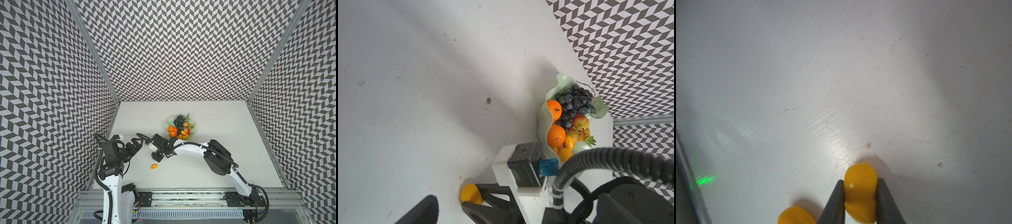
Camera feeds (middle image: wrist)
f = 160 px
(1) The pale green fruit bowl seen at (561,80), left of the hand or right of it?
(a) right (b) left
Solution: a
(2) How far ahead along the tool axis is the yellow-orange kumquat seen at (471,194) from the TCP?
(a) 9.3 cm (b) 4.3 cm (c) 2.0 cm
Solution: a
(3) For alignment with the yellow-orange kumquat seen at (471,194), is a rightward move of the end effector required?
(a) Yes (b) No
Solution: b
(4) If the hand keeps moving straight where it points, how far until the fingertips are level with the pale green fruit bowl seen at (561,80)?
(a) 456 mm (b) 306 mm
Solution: b
